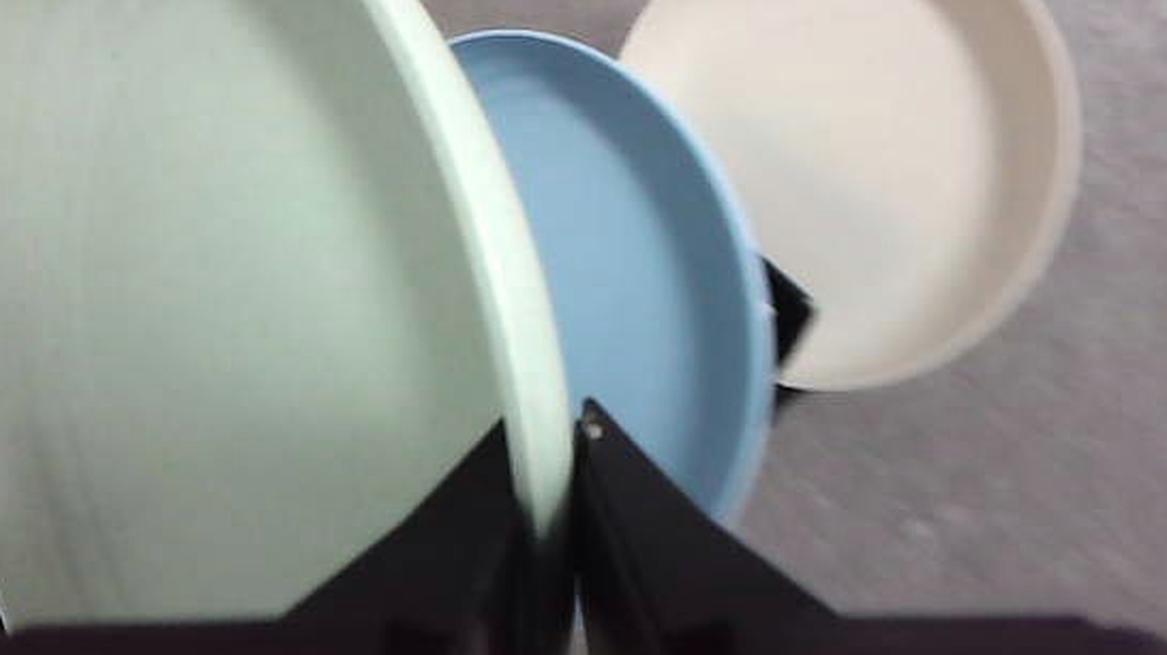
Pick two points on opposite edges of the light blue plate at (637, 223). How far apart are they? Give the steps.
Real size ≈ 14.9 cm
Opposite edges: (568, 41), (727, 516)
Size in the image = √((727 − 568)² + (516 − 41)²) = 501 px
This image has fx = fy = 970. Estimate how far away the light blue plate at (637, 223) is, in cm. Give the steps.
Depth = focal length × real size ÷ size in the image = 970 × 14.9 ÷ 501 = 28.8 cm
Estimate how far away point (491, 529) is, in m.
0.094
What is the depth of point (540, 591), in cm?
10.4
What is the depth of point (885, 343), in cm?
38.8
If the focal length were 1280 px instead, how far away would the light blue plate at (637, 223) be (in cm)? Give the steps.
Depth = focal length × real size ÷ size in the image = 1280 × 14.9 ÷ 501 = 38.1 cm
